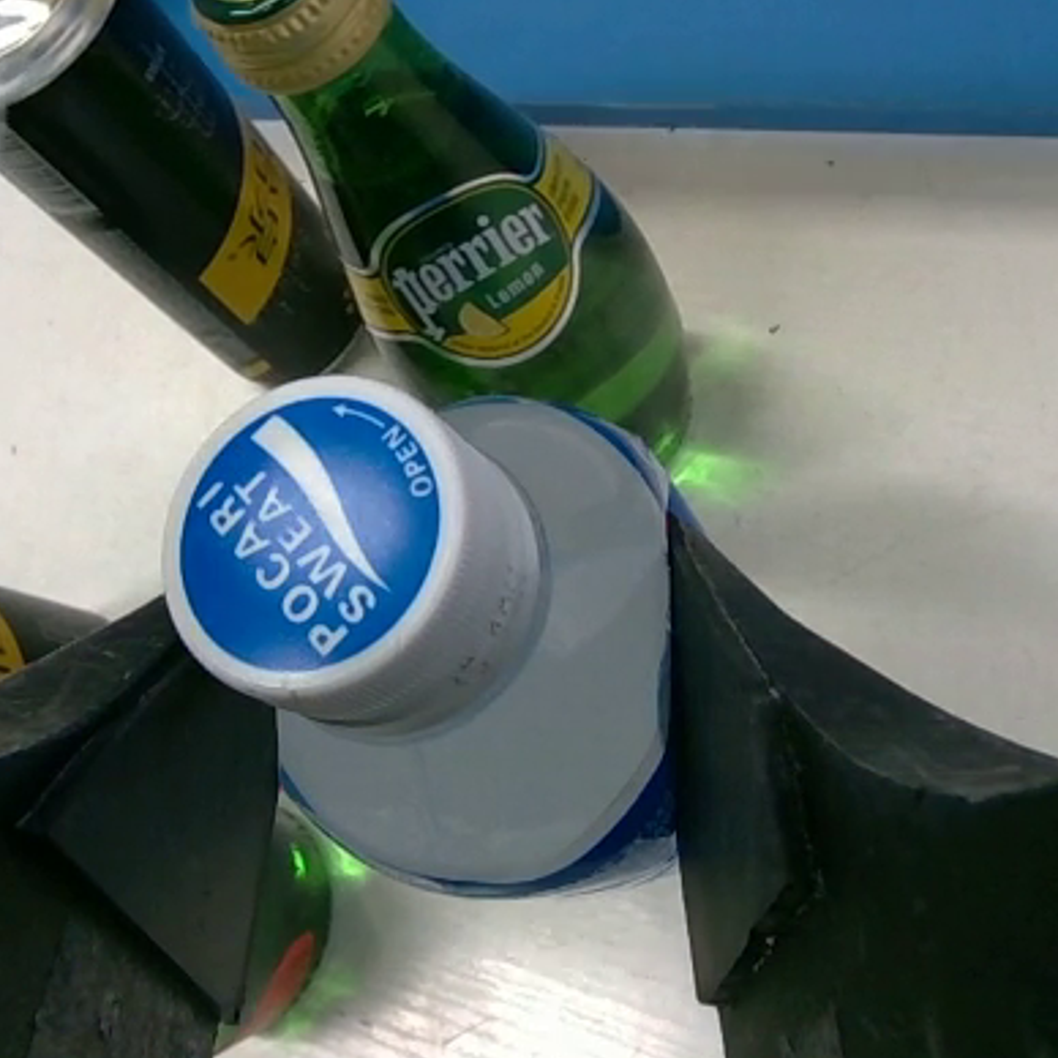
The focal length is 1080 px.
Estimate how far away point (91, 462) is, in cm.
37.5
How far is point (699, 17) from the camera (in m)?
0.349
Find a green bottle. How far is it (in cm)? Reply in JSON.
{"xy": [505, 274], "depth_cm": 20.4}
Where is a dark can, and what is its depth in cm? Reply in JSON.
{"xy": [129, 143], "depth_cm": 25.0}
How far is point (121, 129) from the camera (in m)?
0.246
